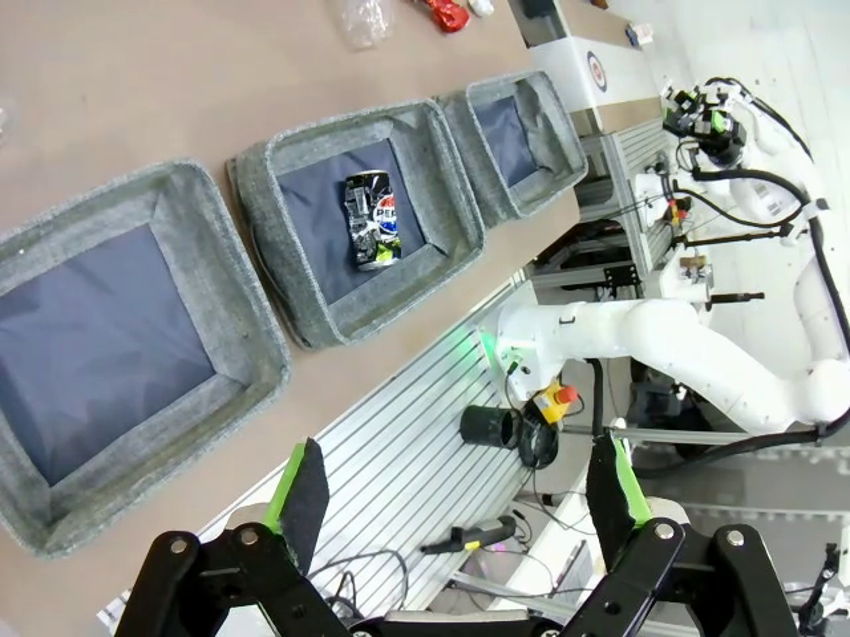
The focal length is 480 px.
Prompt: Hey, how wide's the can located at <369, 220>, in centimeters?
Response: 5.8

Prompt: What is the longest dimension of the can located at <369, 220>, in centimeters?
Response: 11.2

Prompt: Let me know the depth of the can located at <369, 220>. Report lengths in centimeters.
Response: 54.6

